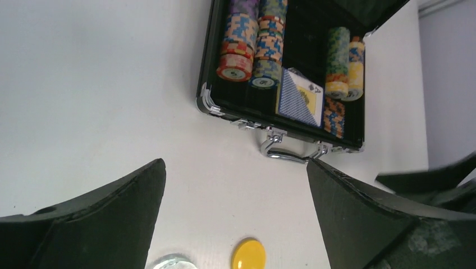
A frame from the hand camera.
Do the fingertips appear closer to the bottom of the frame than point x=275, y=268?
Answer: No.
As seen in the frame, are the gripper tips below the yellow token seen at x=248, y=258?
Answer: No.
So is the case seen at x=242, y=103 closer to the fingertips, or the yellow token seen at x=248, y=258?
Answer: The case.
